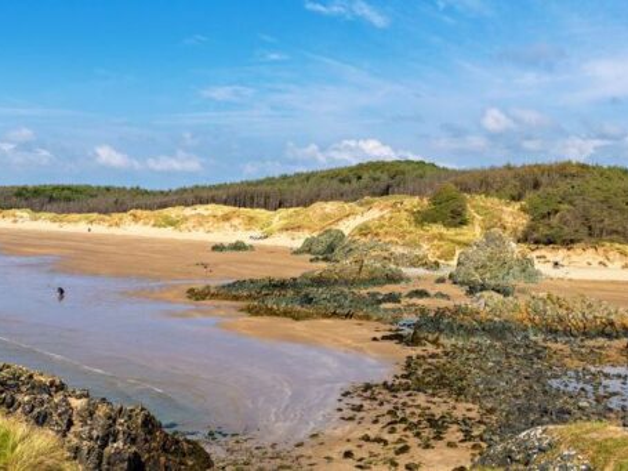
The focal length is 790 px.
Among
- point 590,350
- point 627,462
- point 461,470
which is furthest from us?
point 590,350

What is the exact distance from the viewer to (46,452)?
9.12 m

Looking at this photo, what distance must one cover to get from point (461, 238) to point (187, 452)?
5285 cm

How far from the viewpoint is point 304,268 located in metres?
52.8

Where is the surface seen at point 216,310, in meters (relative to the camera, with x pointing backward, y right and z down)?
(-33.43, -4.19, 3.17)

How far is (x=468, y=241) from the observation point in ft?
206

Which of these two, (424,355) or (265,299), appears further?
(265,299)

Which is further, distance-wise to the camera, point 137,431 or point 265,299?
point 265,299

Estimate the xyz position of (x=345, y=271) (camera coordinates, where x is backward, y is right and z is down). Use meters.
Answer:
(-43.45, 1.63, 1.95)

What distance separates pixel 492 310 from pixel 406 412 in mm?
12848

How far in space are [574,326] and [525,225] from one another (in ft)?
131

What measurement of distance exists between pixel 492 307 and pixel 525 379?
28.2 ft

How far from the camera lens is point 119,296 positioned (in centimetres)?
3703

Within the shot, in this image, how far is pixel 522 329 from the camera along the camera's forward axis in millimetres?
29138

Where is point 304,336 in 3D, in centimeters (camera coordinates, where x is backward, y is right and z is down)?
(-2748, -38, 348)

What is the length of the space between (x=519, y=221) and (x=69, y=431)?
64.8 m

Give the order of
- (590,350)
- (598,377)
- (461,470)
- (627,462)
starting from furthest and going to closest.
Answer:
(590,350), (598,377), (461,470), (627,462)

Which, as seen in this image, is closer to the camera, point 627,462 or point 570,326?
point 627,462

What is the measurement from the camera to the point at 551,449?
10917 millimetres

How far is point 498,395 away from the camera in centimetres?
1957

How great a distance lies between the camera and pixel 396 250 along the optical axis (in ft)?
180

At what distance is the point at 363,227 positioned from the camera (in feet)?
233

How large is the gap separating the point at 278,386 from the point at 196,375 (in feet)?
8.15
